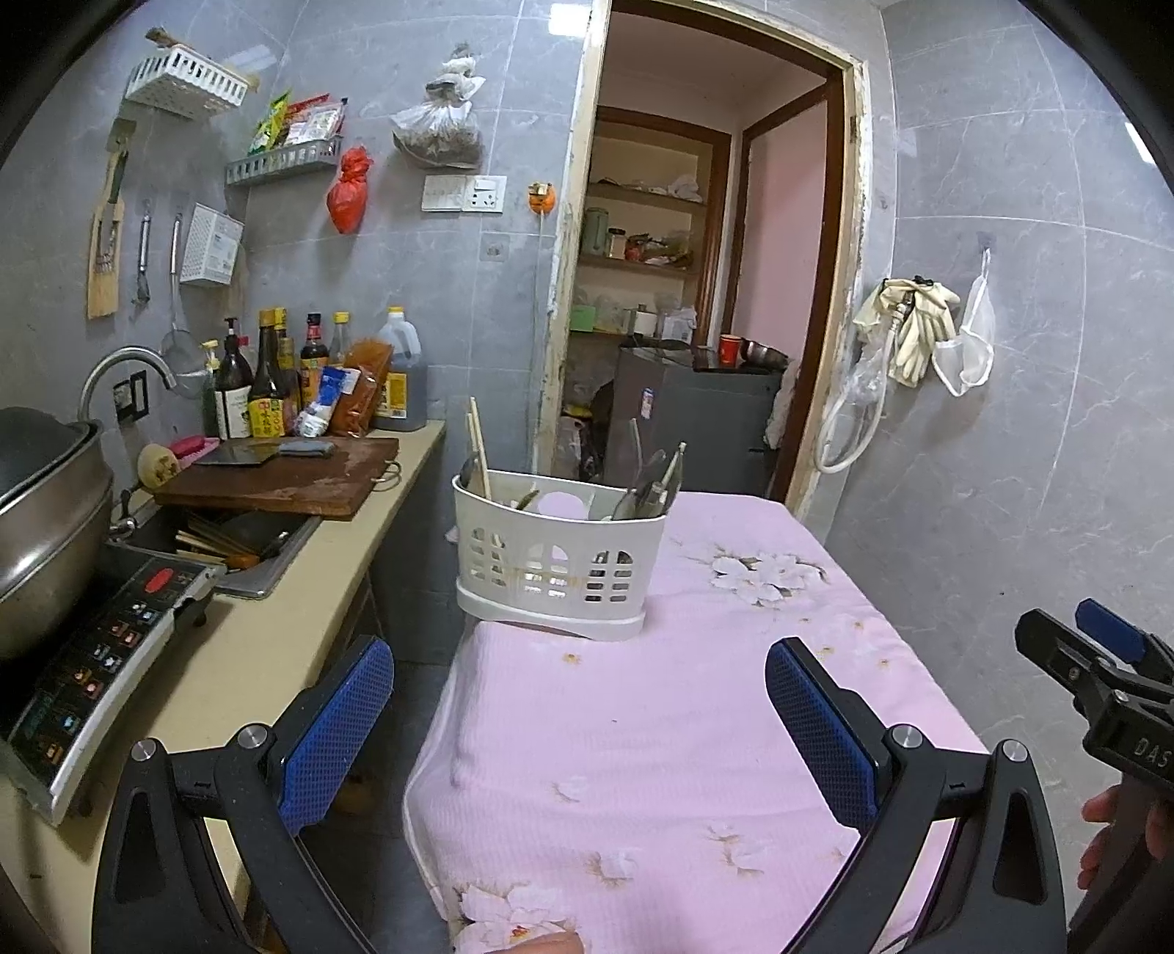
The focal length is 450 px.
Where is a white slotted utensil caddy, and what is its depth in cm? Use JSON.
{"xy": [558, 562], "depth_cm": 37.3}
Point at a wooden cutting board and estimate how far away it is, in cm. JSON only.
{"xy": [287, 481], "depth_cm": 53.8}
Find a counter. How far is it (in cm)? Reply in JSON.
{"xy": [294, 632], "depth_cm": 33.7}
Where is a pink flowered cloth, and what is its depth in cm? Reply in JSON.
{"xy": [661, 734], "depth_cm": 31.3}
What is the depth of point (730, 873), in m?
0.191
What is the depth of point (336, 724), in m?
0.077
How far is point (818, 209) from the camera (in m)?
1.143
